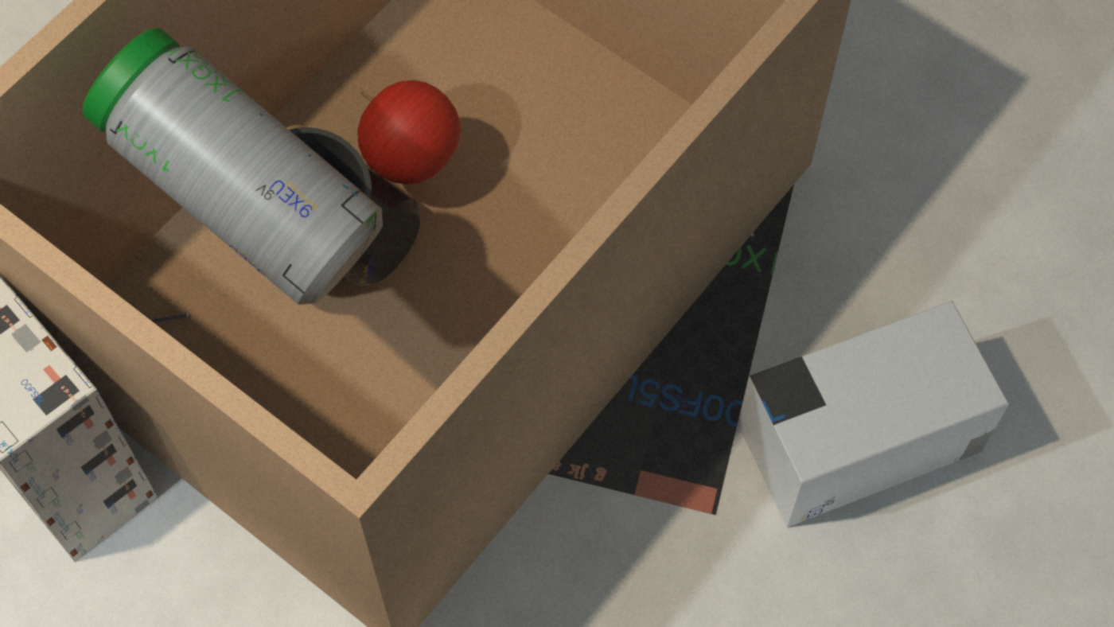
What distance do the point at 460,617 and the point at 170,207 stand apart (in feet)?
1.030

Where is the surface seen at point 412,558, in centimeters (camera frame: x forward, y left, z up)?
(93.1, 7.3, -12.4)

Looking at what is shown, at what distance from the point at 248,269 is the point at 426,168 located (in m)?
0.133

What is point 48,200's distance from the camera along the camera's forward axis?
1.009 m

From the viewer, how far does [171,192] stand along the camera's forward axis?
92.2 cm

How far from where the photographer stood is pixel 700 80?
114.1 cm

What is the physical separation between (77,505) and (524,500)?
24.9cm

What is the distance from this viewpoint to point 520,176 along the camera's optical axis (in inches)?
45.16

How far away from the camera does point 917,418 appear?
1.000 m

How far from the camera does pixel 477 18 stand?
1199 mm

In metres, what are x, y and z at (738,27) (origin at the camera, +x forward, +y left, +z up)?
(1.067, -0.105, 0.167)

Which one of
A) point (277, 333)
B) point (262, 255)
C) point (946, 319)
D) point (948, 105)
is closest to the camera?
point (262, 255)

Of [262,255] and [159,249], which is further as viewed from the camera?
[159,249]

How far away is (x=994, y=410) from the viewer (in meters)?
1.004

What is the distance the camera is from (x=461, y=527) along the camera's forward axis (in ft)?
3.200

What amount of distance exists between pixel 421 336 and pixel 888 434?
286 millimetres

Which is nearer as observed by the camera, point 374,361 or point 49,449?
point 49,449
